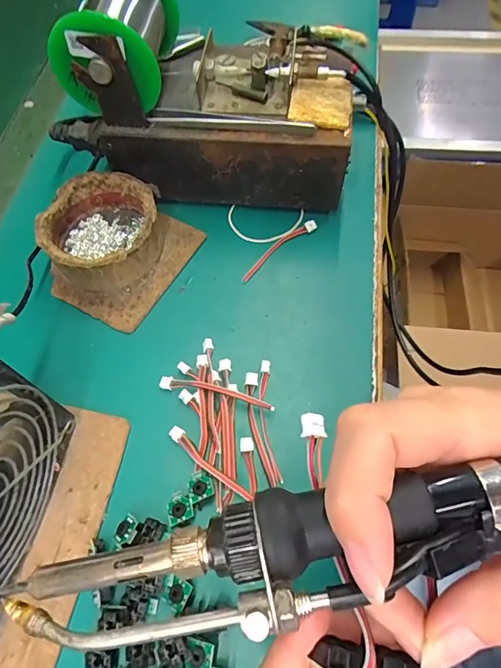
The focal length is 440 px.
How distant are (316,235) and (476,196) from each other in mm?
811

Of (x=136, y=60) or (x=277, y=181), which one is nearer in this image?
(x=136, y=60)

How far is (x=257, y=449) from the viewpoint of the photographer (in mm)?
267

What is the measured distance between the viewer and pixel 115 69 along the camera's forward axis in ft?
0.86

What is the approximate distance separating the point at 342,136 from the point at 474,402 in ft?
0.72

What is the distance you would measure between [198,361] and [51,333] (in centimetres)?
11.0

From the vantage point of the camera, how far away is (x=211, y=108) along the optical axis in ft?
1.00

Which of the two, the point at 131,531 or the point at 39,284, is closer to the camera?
the point at 131,531

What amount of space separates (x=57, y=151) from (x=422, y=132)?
922mm

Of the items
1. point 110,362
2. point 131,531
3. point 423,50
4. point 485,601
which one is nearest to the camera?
point 485,601

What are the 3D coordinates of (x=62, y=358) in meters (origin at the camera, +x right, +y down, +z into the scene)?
(-0.131, 0.017, 0.298)

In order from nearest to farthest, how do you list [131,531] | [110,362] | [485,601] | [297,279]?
1. [485,601]
2. [131,531]
3. [110,362]
4. [297,279]

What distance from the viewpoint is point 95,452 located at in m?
0.27

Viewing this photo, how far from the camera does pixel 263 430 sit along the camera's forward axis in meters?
0.27

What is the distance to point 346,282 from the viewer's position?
1.068 feet

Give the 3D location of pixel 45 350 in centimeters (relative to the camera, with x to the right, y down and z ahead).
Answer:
(-14.4, 1.1, 30.0)

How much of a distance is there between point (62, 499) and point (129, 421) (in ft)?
0.19

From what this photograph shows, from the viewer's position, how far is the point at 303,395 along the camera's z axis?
0.937 ft

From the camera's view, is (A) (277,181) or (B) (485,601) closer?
(B) (485,601)

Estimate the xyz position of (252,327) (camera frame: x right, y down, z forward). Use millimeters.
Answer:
(1, -5, 308)

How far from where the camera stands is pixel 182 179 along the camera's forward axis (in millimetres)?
329

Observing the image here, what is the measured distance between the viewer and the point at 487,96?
3.247 feet

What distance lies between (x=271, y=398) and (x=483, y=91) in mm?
1065
